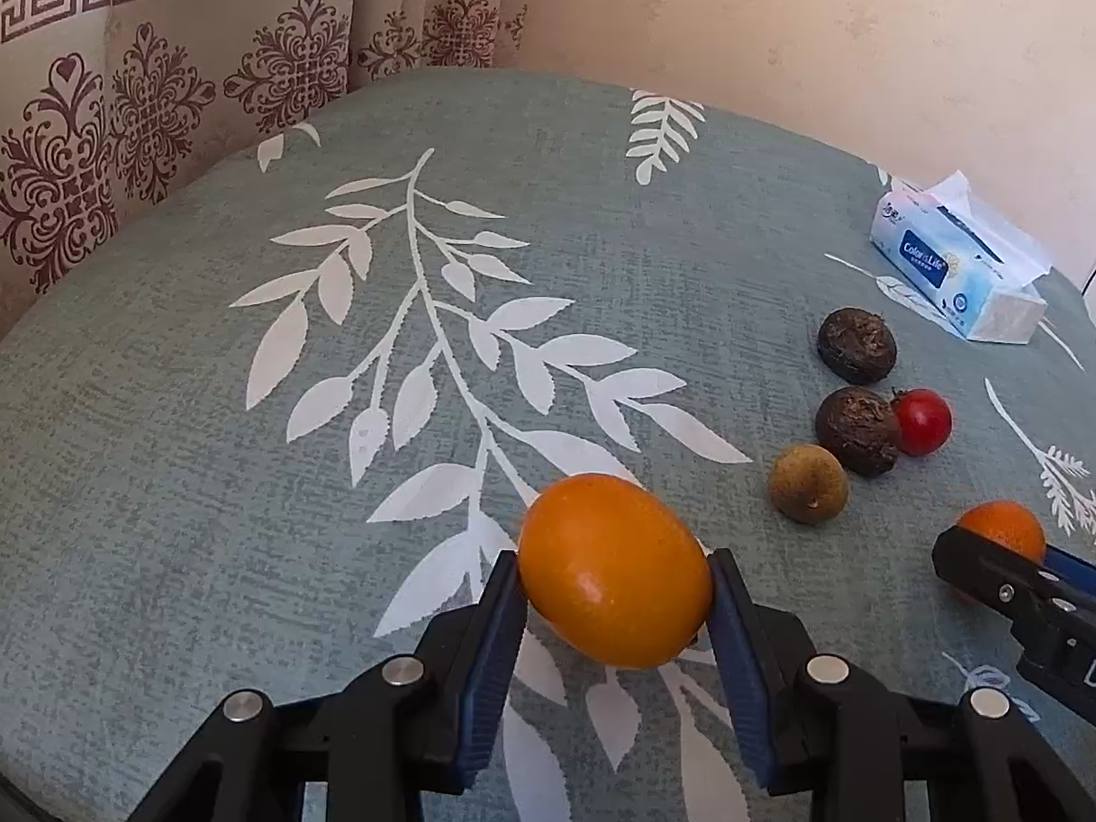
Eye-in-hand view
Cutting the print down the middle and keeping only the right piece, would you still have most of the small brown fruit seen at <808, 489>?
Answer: yes
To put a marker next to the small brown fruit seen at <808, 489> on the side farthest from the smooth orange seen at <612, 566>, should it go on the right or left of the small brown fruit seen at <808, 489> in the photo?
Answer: right
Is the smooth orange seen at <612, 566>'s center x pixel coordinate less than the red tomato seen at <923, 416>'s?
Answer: yes
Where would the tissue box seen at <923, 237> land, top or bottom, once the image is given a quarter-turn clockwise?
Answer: bottom
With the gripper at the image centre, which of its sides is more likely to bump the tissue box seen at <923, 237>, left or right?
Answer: right
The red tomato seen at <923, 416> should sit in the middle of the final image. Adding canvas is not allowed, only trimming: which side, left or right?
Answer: left
